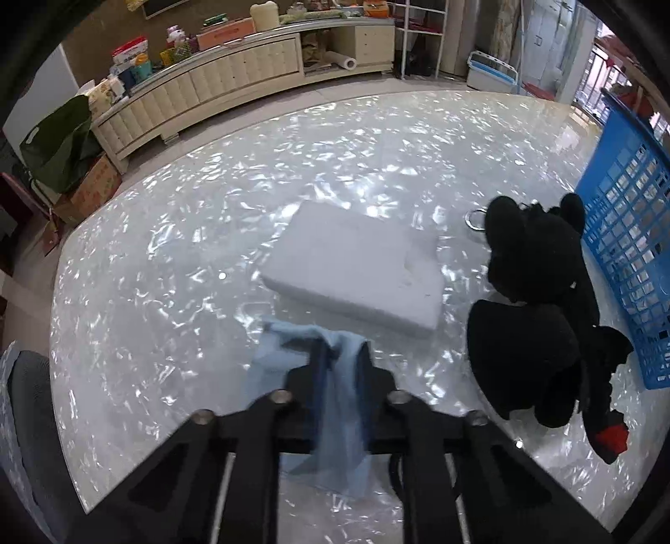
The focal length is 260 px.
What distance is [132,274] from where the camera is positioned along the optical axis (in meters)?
0.155

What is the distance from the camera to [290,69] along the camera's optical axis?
0.970m

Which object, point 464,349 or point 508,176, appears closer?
point 464,349

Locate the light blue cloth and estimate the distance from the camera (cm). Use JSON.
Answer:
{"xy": [335, 419], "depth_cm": 10.6}

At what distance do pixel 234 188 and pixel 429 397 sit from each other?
198 millimetres

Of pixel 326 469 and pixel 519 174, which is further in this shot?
pixel 519 174

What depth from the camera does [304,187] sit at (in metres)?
0.180

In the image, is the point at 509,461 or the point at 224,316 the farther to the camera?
the point at 224,316

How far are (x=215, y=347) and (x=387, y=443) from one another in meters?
0.108

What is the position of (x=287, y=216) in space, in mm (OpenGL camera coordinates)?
(-34, 44, -168)

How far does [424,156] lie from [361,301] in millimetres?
152

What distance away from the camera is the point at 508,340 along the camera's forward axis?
0.321 feet

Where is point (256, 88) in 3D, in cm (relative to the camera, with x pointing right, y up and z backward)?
(-41.1, 96.3, -97.8)

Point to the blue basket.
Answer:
[620,234]

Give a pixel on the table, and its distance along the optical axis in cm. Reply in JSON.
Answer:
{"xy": [168, 272], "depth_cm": 15.3}

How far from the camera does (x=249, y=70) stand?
2.860 feet

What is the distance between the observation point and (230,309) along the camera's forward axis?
140 millimetres

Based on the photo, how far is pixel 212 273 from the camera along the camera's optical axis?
151mm

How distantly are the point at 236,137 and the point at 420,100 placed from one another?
21.9 cm

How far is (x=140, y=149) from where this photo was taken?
0.991m
